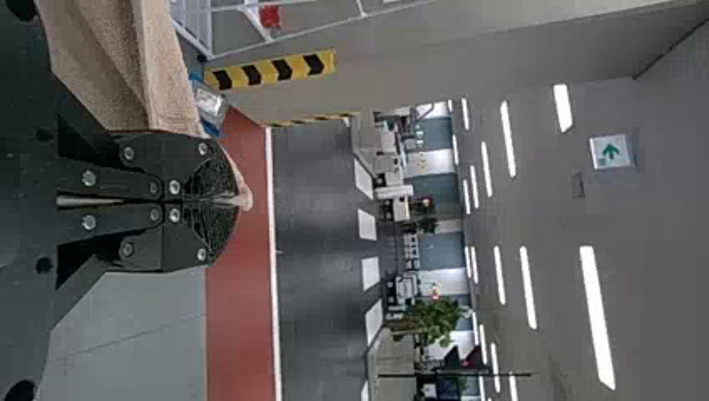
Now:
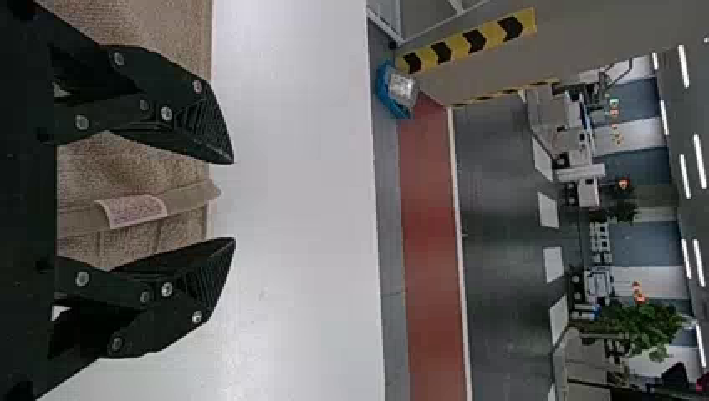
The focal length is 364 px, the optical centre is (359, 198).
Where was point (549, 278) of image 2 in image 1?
[366, 285]
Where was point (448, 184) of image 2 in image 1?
[264, 202]
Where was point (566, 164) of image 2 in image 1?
[383, 184]
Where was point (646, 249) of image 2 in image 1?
[443, 255]
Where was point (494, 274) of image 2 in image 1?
[310, 287]
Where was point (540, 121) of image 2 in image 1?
[361, 145]
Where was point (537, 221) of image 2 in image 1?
[356, 234]
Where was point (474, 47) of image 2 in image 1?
[281, 75]
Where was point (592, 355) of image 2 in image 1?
[402, 349]
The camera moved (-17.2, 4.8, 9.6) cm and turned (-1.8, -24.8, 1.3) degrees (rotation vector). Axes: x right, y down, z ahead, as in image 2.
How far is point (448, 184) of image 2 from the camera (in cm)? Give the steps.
Same point in image 1: (264, 202)
Lens distortion: small
Corrected for the turn = (264, 202) rotated by (1.8, 24.8, -1.3) degrees = (424, 191)
Shift in x = 424 - 448 = -24 px
Pixels from centre = 424 - 359 = 65 px
Depth = (focal length × move right - pixels from centre × move ahead) / shift = (364 × (-17.2) - 65 × 9.6) / (-24) = (-6260.8 - 624) / (-24) = -6884.8 / (-24) = 286.9 cm
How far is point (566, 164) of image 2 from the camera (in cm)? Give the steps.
Same point in image 1: (383, 184)
Lens distortion: small
Corrected for the turn = (383, 184) rotated by (1.8, 24.8, -1.3) degrees = (557, 167)
Shift in x = 557 - 566 = -9 px, too small to triangulate
Estimated depth ≈ 809.6 cm
